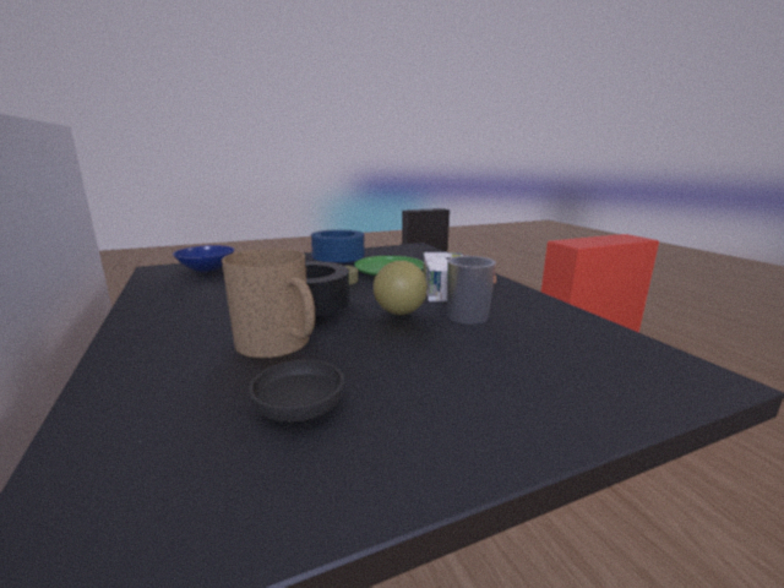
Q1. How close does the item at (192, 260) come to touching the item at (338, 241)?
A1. about 15.3 cm

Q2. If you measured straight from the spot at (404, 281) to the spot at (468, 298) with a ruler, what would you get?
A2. about 8.4 cm

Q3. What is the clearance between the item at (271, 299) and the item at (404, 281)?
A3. about 9.9 cm

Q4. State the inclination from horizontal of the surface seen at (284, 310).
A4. about 89 deg

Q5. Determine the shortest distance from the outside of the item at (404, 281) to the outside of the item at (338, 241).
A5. about 26.5 cm

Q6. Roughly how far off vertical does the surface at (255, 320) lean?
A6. about 1 deg

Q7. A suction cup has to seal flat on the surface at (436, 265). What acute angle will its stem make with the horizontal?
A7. about 89 deg

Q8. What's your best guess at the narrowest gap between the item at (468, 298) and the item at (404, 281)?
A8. about 2.6 cm

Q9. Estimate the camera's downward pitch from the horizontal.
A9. about 19 deg

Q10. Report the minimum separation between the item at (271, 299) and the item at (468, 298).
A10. about 18.4 cm

